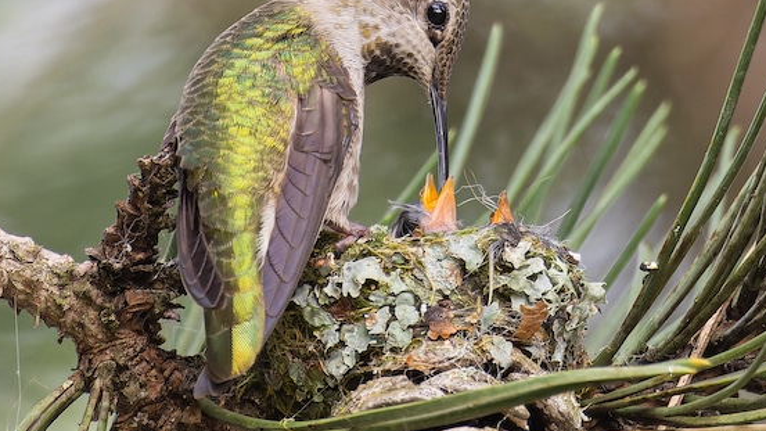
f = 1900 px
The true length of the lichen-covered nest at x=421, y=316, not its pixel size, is 58mm.
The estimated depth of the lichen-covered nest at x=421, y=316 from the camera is 294mm.
